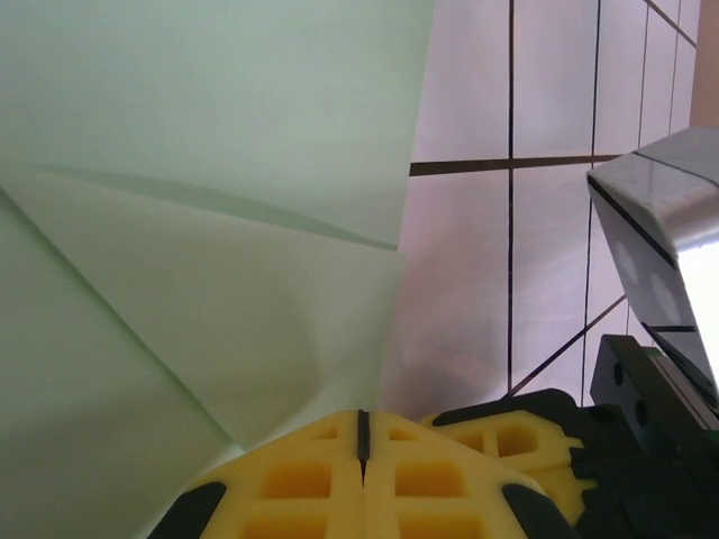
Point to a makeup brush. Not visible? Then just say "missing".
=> missing
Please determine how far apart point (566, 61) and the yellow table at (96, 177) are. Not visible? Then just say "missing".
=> missing
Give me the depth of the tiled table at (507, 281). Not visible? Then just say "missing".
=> 18.5 centimeters.
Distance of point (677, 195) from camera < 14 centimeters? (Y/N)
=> Y.
